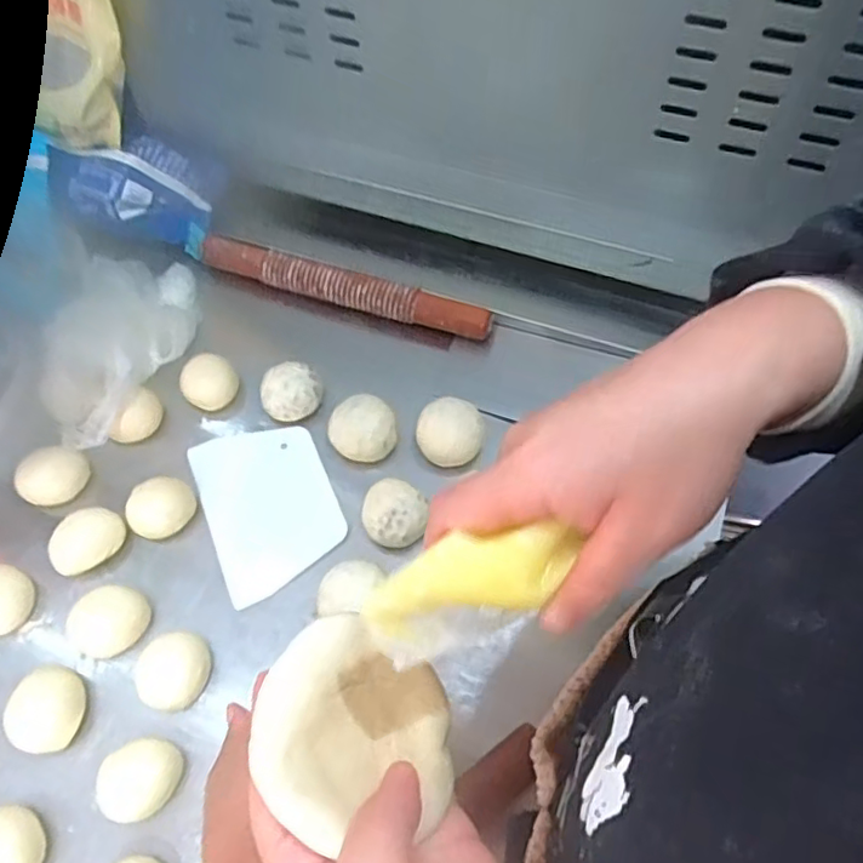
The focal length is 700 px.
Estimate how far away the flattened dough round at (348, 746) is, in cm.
26.4
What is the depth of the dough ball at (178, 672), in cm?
50.8
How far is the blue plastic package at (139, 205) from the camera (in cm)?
67.7
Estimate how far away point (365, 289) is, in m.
0.65
